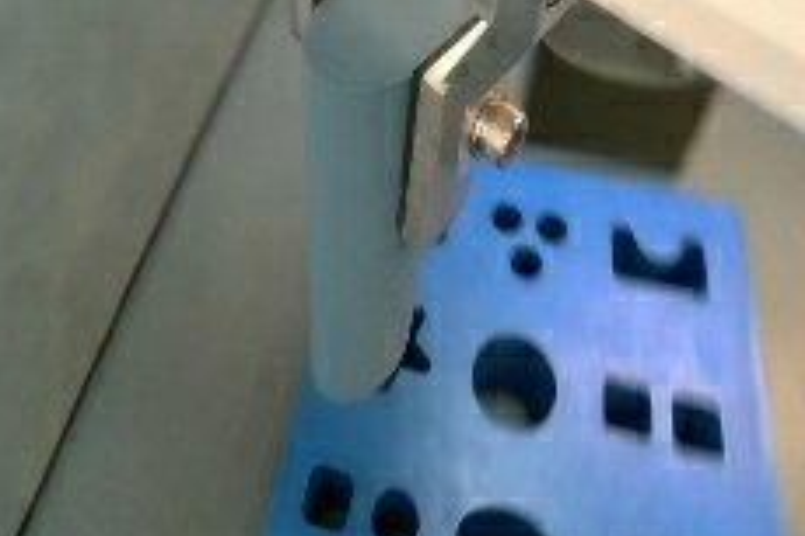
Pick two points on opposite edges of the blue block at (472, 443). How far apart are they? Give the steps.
Real size ≈ 23.1 cm
Edge pixels: (292, 443), (768, 443)
Size in the image = 768 − 292 = 476 px
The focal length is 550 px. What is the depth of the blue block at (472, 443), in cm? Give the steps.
Depth = focal length × real size ÷ size in the image = 550 × 23.1 ÷ 476 = 26.7 cm
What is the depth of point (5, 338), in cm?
32.1
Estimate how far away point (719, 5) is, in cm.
6.0
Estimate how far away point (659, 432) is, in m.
0.27
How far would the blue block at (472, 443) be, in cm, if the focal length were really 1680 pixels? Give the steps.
Depth = focal length × real size ÷ size in the image = 1680 × 23.1 ÷ 476 = 81.5 cm
